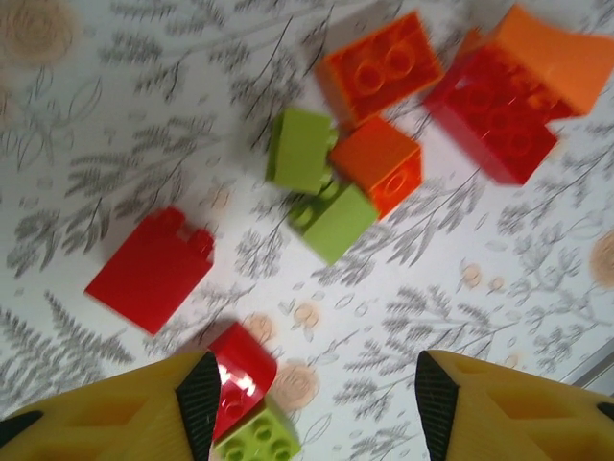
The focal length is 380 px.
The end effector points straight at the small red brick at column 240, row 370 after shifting 34 millimeters to the left and 61 millimeters down.
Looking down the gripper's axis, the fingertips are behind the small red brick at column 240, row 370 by 58 millimeters.
